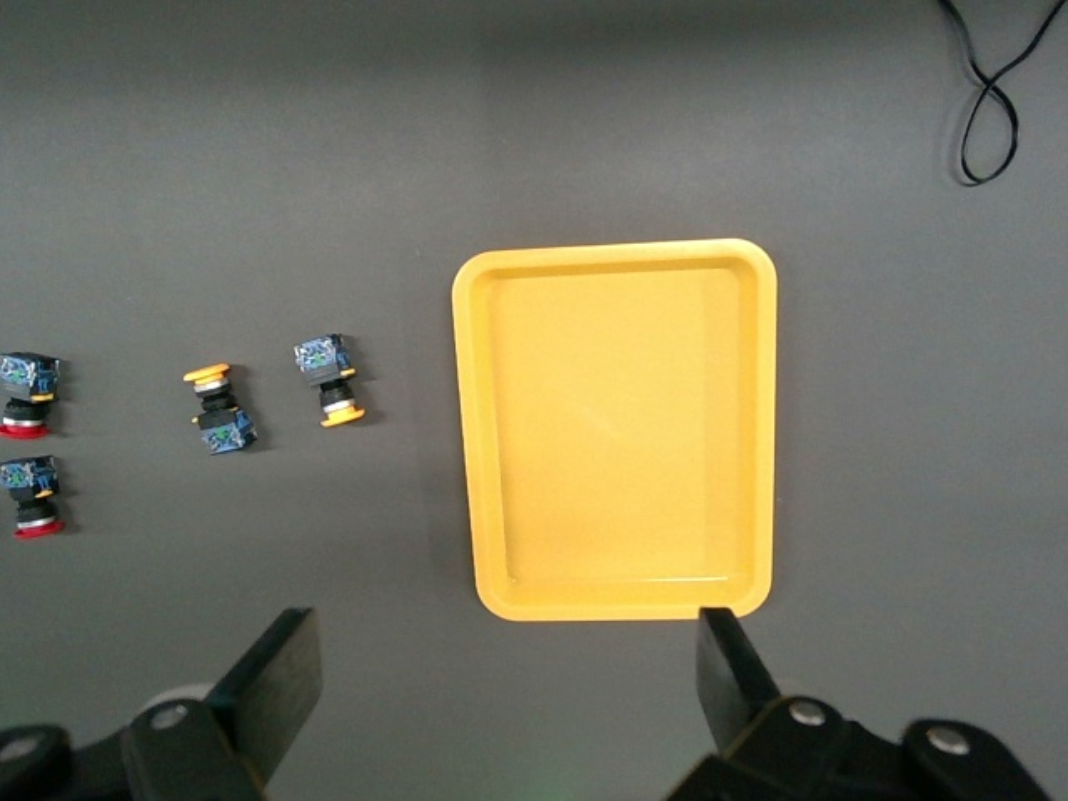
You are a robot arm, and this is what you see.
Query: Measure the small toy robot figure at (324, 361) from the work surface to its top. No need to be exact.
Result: 25 millimetres
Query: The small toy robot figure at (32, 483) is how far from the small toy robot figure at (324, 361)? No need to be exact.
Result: 319 millimetres
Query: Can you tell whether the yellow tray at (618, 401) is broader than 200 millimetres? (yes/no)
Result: yes
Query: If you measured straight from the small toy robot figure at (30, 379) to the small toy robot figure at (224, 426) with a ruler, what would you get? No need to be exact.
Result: 183 millimetres
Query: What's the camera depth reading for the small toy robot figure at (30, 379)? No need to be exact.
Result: 584 millimetres
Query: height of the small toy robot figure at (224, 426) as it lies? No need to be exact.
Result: 26 millimetres
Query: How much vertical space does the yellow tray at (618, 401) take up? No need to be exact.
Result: 29 millimetres
